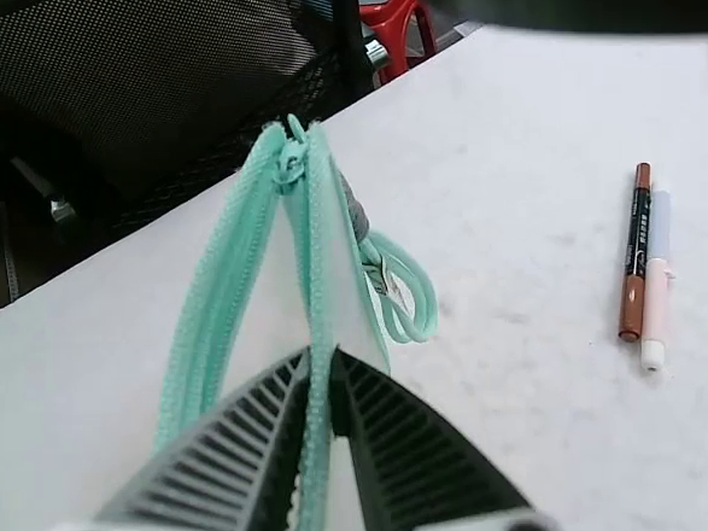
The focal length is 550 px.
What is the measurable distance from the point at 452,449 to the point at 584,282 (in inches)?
8.15

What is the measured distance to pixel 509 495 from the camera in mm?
91

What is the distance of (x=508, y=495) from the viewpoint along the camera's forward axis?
91mm

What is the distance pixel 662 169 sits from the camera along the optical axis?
0.995 feet

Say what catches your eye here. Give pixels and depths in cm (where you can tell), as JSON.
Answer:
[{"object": "mint-green pouch", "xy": [282, 270], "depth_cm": 30.6}, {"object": "pale pen", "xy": [656, 295], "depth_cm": 26.7}, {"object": "red stool", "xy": [395, 23]}, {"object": "brown marker", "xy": [635, 252], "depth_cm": 27.9}]

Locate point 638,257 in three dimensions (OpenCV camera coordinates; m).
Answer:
(0.141, -0.004, 0.277)

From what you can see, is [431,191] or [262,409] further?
[431,191]

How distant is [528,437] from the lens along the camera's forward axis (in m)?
0.253

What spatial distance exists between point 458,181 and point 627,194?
89 millimetres

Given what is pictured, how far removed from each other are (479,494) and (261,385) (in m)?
0.051

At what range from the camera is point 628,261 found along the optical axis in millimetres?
279

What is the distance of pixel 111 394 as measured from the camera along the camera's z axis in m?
0.287

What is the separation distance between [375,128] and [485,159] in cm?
7.1

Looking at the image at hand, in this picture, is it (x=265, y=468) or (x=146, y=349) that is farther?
(x=146, y=349)

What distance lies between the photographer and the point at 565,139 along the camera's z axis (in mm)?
320

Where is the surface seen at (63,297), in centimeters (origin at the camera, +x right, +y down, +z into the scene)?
(-17.0, 1.9, 31.8)

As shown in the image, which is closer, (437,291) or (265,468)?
(265,468)

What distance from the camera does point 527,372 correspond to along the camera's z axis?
266mm
